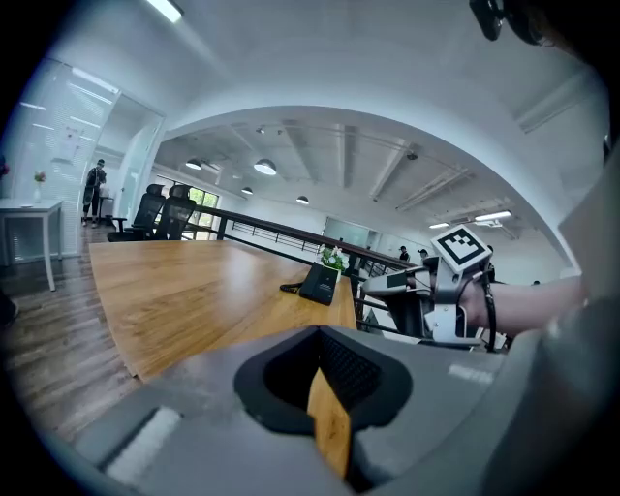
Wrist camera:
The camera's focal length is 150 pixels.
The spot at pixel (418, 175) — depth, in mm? 3239 mm
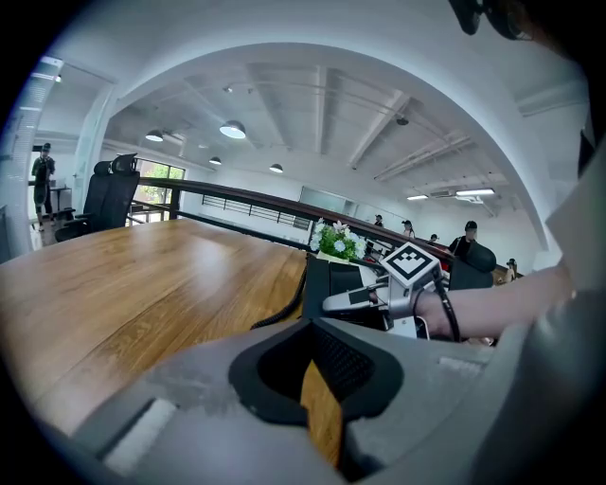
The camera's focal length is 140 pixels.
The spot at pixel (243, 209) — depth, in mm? 4898 mm
